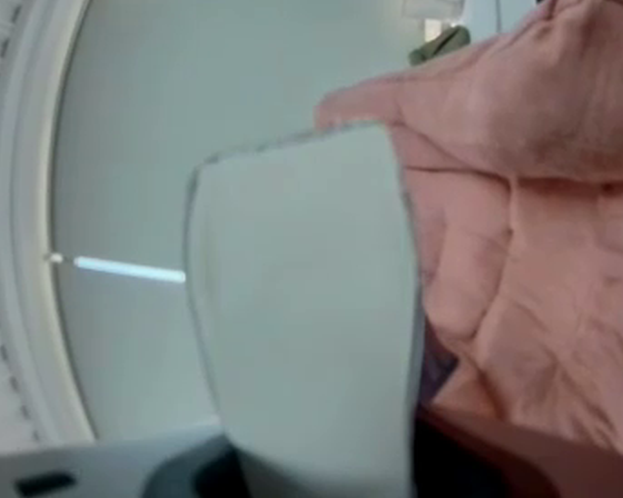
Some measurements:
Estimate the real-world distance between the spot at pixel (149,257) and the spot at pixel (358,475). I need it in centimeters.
144.1cm
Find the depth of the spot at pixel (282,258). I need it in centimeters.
7.5cm
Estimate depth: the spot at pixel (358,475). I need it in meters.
0.068m
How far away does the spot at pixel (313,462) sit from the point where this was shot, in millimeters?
70mm
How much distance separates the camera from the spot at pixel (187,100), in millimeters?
1159mm
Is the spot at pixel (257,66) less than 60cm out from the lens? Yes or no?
no
